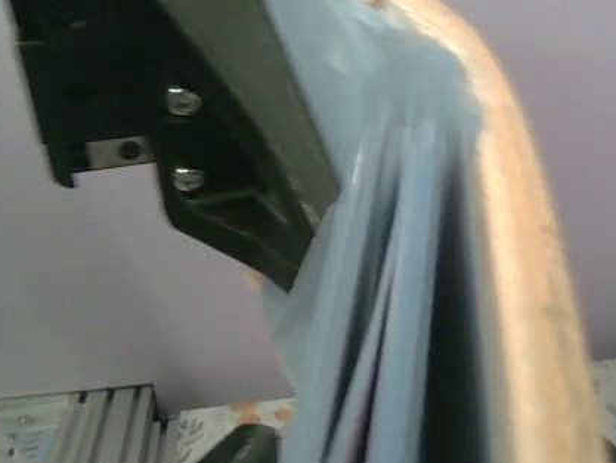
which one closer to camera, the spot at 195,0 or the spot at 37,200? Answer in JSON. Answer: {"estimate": "spot at 195,0"}
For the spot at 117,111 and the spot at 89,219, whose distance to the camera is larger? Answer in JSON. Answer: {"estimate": "spot at 89,219"}
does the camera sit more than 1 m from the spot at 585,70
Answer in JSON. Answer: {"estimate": false}
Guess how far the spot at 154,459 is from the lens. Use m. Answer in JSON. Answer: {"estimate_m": 0.693}
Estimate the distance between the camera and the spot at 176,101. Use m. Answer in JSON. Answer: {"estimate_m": 0.144}
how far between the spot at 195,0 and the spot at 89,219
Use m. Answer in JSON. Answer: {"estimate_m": 0.599}
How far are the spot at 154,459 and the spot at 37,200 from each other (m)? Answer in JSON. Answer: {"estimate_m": 0.289}
